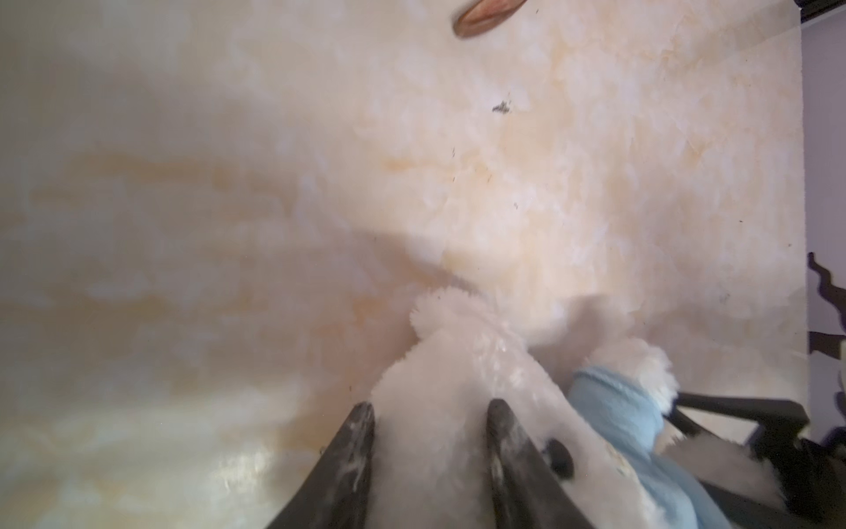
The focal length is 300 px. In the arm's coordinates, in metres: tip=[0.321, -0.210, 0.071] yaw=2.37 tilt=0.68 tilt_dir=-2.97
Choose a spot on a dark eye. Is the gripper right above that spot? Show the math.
Dark eye: at (560, 457)
Spot straight below the gripper: (425, 422)
Offset right in the image ≈ 0.036 m
Offset up in the image ≈ -0.008 m
Image right, in the arm's axes = (cos(yaw), sin(yaw)) = (cos(2.37), sin(2.37)) = (-0.717, 0.697)
Image up, in the arm's axes = (-sin(yaw), cos(yaw)) = (-0.697, -0.717)
Move = offset right × image right + offset up × image up = 0.036 × (-0.717, 0.697) + (-0.008) × (-0.697, -0.717) = (-0.020, 0.031) m
Target = tip + move = (0.321, -0.210) + (-0.020, 0.031) = (0.301, -0.179) m
Distance to move = √((-0.020)² + 0.031²) = 0.037 m
Lined up (within 0.02 m)? 0.037 ≥ 0.02, so no
